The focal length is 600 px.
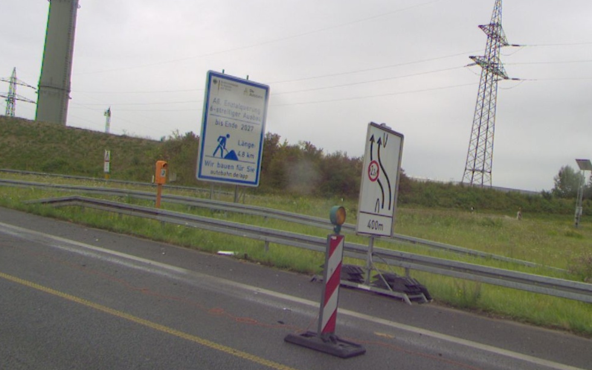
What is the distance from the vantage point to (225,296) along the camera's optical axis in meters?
8.82

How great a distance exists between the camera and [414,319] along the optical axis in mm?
8494

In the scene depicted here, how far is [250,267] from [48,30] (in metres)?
79.6

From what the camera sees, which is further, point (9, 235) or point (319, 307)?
point (9, 235)

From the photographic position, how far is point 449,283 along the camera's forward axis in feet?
41.7

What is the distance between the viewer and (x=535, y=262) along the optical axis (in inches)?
659

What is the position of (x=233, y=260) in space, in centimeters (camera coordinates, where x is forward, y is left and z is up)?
(1379, 139, -166)

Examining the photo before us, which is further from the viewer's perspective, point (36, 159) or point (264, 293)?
point (36, 159)

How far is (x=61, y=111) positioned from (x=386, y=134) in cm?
7909

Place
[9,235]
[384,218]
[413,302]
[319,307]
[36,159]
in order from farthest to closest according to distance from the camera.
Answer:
1. [36,159]
2. [9,235]
3. [384,218]
4. [413,302]
5. [319,307]

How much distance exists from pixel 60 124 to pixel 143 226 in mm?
56746

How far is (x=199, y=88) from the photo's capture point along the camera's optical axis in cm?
2399

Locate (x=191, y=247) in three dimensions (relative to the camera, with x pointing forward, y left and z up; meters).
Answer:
(15.50, 2.62, -1.54)

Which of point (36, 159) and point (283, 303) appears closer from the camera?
point (283, 303)

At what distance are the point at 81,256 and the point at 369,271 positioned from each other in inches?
229

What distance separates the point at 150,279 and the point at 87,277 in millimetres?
926

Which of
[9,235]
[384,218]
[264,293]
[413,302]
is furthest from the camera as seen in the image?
[9,235]

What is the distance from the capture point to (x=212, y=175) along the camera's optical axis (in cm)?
2439

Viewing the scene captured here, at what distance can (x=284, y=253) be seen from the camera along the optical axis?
14.7 m

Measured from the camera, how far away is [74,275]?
30.3 ft

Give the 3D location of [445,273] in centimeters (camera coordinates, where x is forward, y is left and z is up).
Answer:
(1135, -293, -167)

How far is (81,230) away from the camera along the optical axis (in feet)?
53.9

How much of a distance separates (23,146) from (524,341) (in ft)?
214
